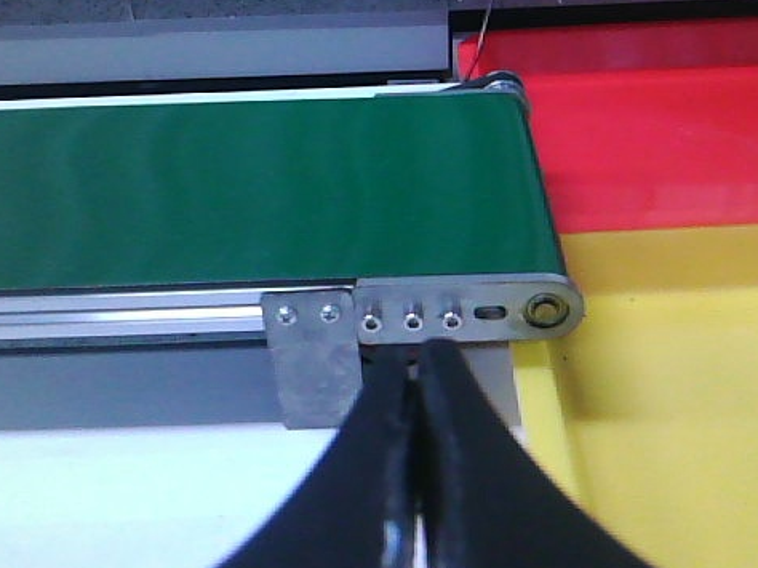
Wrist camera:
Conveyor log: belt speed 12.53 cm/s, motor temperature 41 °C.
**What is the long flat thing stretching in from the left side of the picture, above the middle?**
It looks like a small conveyor with a green belt.

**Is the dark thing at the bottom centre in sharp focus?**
No, it's blurry.

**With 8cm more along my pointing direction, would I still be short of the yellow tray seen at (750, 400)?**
Yep.

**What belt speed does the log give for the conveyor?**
The log gives a belt speed of 12.53 cm/s.

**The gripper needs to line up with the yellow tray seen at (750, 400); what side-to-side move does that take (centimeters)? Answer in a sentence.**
The left/right gap between the gripper fingers and the yellow tray seen at (750, 400) measures 13.4cm to the right.

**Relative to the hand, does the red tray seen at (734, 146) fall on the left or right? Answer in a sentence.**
Aligning the TCP with the red tray seen at (734, 146) requires a shift to the right.

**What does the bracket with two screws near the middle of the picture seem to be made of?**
It seems to be made of metal.

